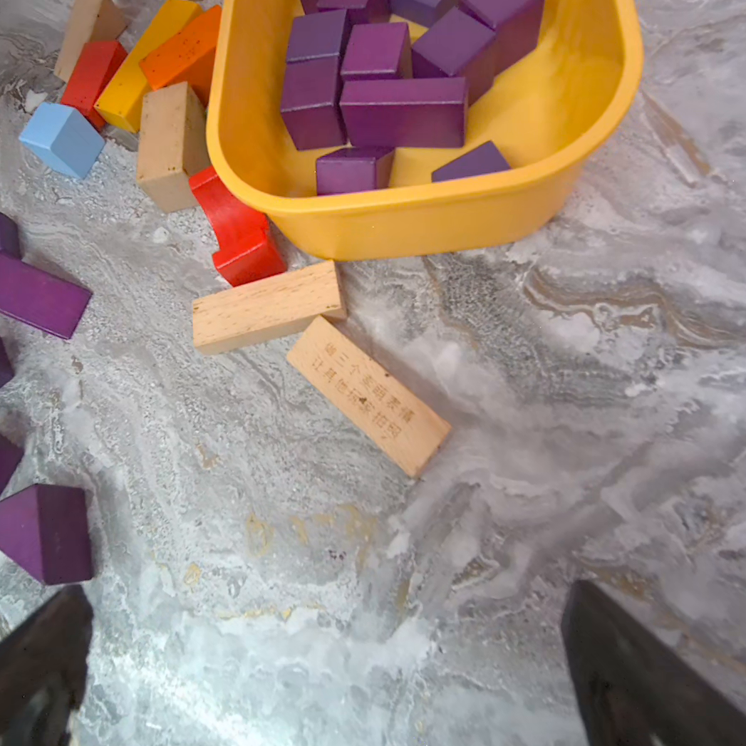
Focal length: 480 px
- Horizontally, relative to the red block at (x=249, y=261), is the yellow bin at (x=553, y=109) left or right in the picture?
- right
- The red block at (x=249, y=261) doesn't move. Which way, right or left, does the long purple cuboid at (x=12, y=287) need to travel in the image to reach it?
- right
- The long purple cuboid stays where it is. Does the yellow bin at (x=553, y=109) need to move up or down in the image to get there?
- down
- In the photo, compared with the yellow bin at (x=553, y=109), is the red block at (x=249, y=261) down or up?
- down
